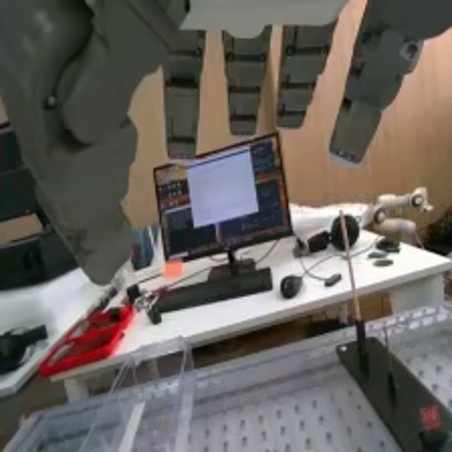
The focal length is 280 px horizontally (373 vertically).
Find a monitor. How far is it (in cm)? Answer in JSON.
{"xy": [231, 198], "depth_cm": 113.2}
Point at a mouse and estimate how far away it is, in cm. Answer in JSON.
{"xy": [291, 285], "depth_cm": 83.4}
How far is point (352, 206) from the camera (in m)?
1.252
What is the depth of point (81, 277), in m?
1.226
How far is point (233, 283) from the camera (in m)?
1.004
